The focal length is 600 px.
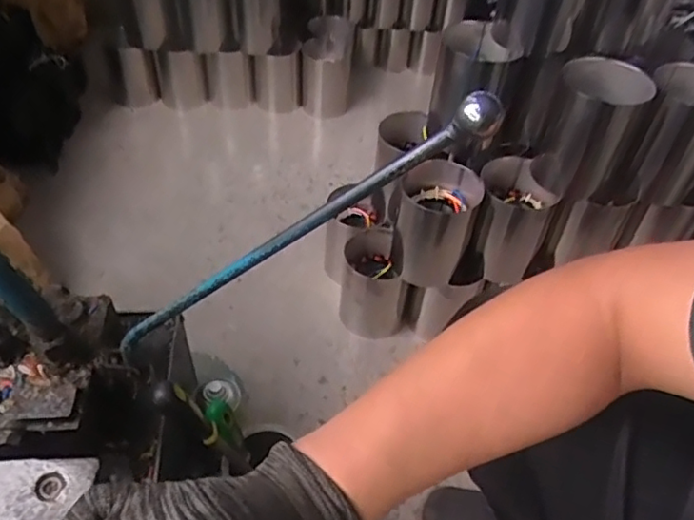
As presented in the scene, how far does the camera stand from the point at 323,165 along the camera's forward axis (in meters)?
1.481

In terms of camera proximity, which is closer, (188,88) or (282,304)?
(282,304)

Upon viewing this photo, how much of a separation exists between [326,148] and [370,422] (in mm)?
1181

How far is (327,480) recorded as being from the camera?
350 millimetres

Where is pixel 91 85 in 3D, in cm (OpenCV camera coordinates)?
(-62.5, -42.9, 148.2)

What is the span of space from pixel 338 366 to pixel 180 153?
0.745 metres

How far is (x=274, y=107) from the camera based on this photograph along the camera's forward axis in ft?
5.047

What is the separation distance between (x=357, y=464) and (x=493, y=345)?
0.111 meters

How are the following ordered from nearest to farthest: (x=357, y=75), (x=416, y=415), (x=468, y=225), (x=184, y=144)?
1. (x=416, y=415)
2. (x=468, y=225)
3. (x=184, y=144)
4. (x=357, y=75)

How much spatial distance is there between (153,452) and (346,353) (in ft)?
1.472

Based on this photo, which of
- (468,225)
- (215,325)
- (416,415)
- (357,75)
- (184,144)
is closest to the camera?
(416,415)

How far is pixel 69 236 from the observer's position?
1240mm

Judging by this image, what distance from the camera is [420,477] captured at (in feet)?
1.196

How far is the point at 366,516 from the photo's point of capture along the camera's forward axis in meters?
0.361

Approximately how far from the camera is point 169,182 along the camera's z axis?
4.452 ft

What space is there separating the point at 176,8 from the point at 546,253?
98.6cm

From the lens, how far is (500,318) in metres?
0.390

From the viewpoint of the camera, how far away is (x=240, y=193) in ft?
4.357

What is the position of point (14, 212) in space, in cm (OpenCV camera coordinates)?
(-66.8, -9.6, 121.7)

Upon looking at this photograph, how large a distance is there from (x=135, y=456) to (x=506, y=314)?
44.1 cm

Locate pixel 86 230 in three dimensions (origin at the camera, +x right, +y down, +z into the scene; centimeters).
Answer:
(-53.5, -6.0, 123.9)

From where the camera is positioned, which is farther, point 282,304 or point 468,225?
point 282,304

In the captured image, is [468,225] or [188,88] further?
[188,88]
